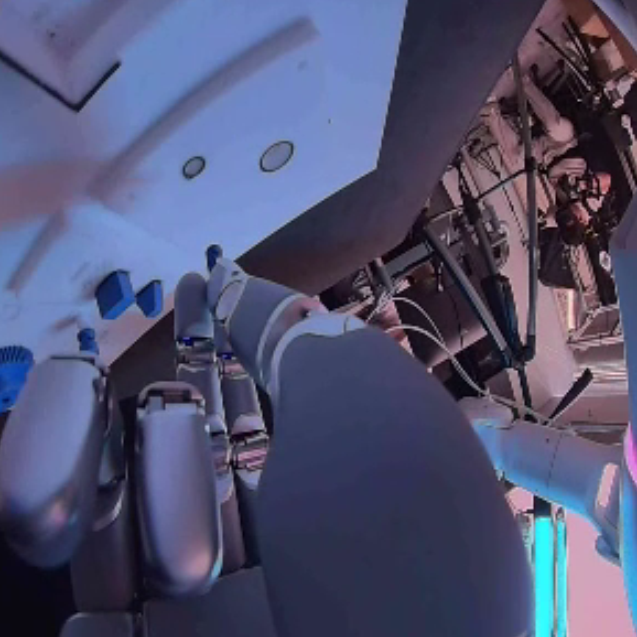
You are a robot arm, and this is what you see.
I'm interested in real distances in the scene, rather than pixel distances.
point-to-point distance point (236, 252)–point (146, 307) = 9.0 centimetres
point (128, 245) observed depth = 15.2 centimetres
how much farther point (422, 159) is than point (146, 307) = 11.5 centimetres
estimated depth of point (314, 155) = 19.6 centimetres
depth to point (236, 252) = 25.6 centimetres
